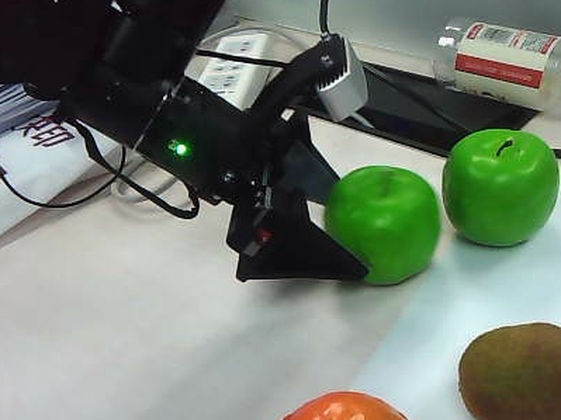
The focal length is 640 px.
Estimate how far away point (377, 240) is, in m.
0.41
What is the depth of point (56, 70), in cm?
33.7
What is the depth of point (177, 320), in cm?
44.8
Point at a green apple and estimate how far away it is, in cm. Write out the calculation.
Pixel: (501, 172)
Edge pixels: (500, 129), (500, 245)
Apparent span = 245 - 129 = 116 px
True span ≈ 7.9 cm
Depth = focal length × true span / apparent span = 640 × 7.9 / 116 = 43.6 cm
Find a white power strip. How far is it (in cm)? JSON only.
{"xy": [235, 80], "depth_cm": 62.7}
